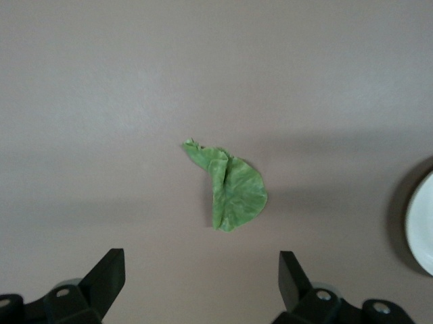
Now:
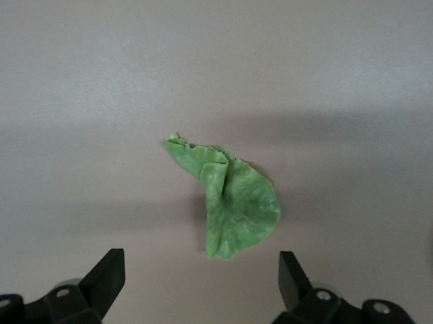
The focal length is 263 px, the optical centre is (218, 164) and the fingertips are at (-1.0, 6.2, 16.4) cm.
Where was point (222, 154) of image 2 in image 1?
[224, 153]
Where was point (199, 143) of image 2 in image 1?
[207, 145]
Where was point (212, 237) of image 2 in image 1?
[216, 213]
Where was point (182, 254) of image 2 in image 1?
[194, 228]
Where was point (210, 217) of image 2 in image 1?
[215, 198]
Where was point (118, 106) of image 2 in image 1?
[150, 120]
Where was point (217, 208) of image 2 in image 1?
[220, 192]
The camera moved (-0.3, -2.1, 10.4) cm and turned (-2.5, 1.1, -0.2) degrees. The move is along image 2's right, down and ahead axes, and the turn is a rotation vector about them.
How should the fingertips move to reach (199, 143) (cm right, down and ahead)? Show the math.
In image 1: (207, 145)
Lens distortion: small, but the point shifts too little to triangulate reliably
Depth by eye ≈ 26.7 cm
Right of the camera = (x - centre x) × depth / focal length = (199 - 218) × 26.7 / 263 = -1.9 cm
Down from the camera = (y - centre y) × depth / focal length = (143 - 164) × 26.7 / 263 = -2.1 cm
From the fingertips = (right, down, depth) - fingertips = (-1.9, -2.1, 26.7) - (-1.0, 6.2, 16.4) = (-0.9, -8.3, 10.3) cm
Between the fingers? no
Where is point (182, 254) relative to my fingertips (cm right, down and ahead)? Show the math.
In image 1: (194, 228)
Lens distortion: small
Without the rotation = (194, 228) rotated by (2.5, -1.1, 0.2) degrees = (189, 216)
Disparity in y = 216 - 254 = -38 px
Pixels from centre = 216 - 164 = 52 px
Depth = (focal length × move down - pixels from centre × move ahead) / disparity = (263 × (-2.1) - 52 × 10.4) / (-38) = (-552.3 - 540.8) / (-38) = -1093.1 / (-38) = 28.8 cm
Right of the camera = (x - centre x) × depth / focal length = (182 - 218) × 28.8 / 263 = -3.9 cm
Down from the camera = (y - centre y) × depth / focal length = (254 - 164) × 28.8 / 263 = 9.9 cm
From the fingertips = (right, down, depth) - fingertips = (-3.9, 9.9, 28.8) - (-1.0, 6.2, 16.4) = (-2.9, 3.7, 12.4) cm
Between the fingers? no
